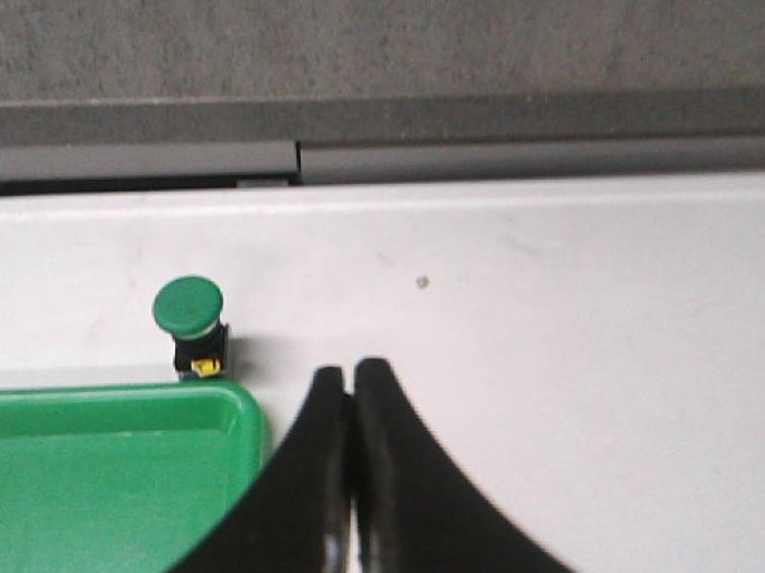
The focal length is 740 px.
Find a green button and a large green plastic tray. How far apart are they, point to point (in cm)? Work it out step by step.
Green button: at (189, 302), depth ~ 40.7 cm
Large green plastic tray: at (42, 489), depth ~ 41.9 cm
Difference in the image plane ~ 13.6 cm
Depth difference = 41.9 - 40.7 = 1.2 cm
Straight-line distance = sqrt(difference in the image plane**2 + depth difference**2) = sqrt(13.6**2 + 1.2**2) = 13.7 cm
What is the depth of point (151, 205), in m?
0.56
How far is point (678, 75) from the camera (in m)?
0.50
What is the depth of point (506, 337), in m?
0.48
